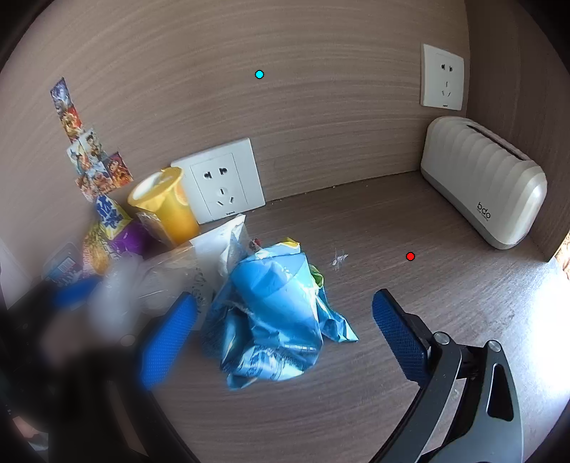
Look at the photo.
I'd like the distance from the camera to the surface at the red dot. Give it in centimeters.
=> 17.5 cm
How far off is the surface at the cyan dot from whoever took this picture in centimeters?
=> 16.0 cm
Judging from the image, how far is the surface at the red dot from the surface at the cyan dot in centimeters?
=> 21.5 cm
